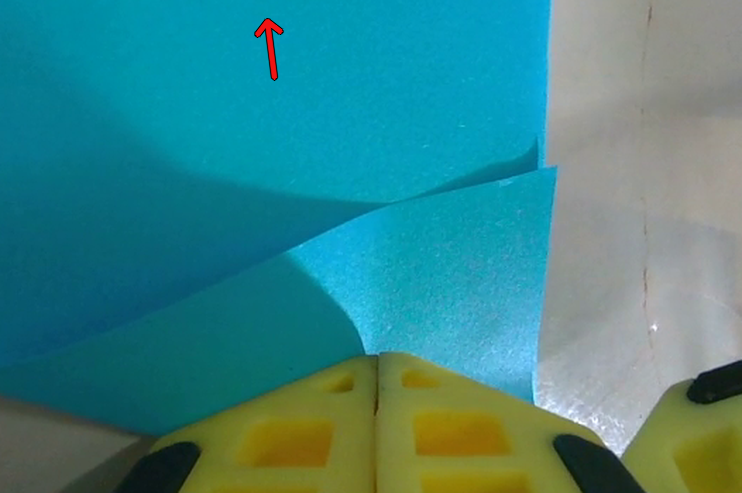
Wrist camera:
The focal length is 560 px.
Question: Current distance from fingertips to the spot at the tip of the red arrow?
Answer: approximately 2.4 in

